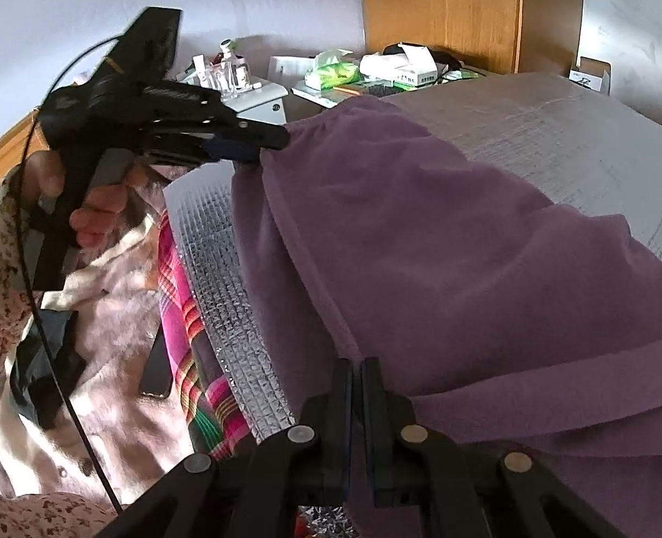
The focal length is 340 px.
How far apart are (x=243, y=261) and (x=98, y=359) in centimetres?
50.5

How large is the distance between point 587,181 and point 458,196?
0.16 meters

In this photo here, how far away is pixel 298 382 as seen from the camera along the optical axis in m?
0.14

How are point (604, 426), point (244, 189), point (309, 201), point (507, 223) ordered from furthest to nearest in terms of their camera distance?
point (244, 189) > point (309, 201) > point (507, 223) > point (604, 426)

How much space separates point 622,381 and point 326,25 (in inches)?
63.10

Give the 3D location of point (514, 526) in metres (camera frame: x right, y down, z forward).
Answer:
(0.035, 0.050, 0.043)

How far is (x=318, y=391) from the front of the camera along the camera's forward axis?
0.14m

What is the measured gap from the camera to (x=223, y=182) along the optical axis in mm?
288

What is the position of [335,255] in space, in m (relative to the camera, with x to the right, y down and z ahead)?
(0.002, -0.007, 0.177)

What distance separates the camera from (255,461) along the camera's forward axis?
0.213 feet

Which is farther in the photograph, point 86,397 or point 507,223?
point 86,397

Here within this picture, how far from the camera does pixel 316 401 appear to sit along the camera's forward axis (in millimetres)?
91

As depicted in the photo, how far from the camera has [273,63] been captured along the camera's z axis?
1107 millimetres

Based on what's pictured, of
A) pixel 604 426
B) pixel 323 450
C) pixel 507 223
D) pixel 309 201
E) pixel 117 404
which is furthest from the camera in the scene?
pixel 117 404

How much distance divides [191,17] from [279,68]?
1.430 feet

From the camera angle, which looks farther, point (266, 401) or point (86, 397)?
point (86, 397)

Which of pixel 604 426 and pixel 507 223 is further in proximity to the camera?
pixel 507 223

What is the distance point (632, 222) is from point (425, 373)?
0.750 ft

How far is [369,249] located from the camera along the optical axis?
17.6cm

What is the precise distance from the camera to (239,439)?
0.478 feet

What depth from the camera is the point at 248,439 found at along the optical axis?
0.14 m

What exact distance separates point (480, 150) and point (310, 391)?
254 millimetres

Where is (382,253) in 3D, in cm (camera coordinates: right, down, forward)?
(2.7, -0.8, 17.3)
